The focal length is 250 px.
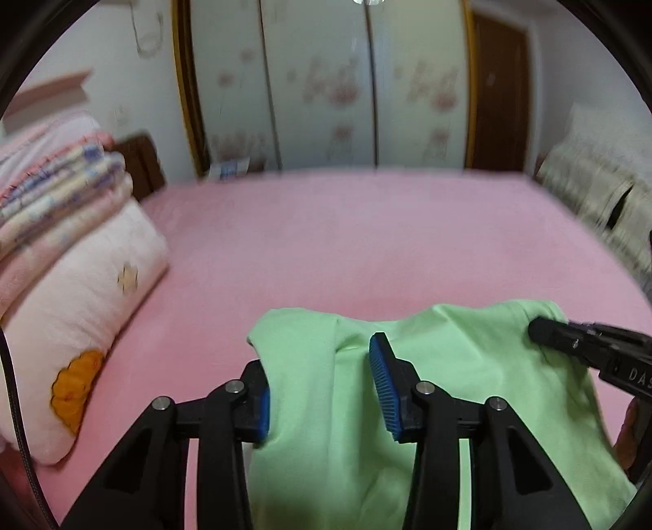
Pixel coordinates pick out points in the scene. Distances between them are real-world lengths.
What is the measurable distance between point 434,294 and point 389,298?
0.298ft

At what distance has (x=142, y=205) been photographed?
3.331ft

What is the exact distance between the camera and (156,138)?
1189mm

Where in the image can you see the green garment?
[360, 414]

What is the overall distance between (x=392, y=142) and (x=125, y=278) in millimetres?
1729

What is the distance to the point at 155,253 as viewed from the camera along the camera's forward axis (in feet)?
1.58

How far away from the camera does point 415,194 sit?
83.0cm

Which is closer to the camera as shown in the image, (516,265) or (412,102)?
(516,265)

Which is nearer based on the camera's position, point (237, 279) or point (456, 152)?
point (237, 279)

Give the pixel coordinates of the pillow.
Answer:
(82, 318)

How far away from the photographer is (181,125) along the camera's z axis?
56.26 inches

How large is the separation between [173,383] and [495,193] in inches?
46.83

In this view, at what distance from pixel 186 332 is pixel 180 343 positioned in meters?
0.03

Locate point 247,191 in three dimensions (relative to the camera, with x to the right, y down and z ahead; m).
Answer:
(-0.330, -0.358, 0.993)

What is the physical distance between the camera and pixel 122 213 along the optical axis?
40.6 cm

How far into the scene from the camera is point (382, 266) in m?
0.54

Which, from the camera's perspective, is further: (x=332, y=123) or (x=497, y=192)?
(x=332, y=123)

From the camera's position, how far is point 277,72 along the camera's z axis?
1.27 meters

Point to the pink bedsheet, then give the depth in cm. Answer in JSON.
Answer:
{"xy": [366, 244], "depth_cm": 61.0}

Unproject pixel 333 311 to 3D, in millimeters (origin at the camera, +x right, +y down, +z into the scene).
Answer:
(16, 63, 452)
